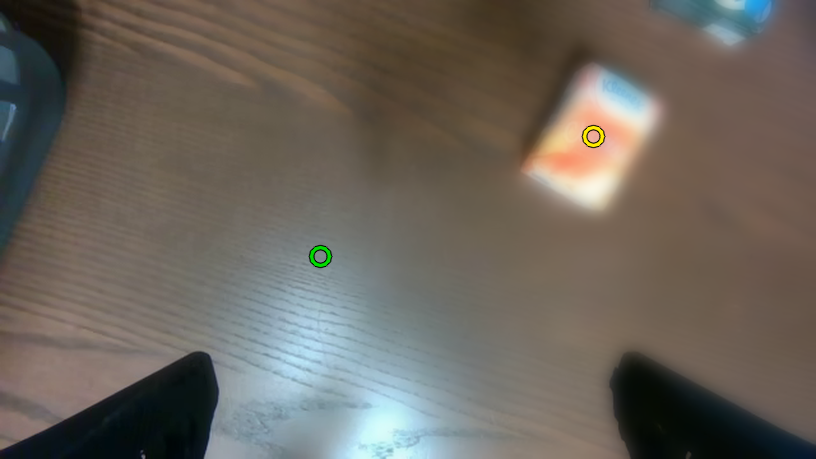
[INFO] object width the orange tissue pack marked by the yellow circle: 0.054 m
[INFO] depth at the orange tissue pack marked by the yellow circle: 0.242 m
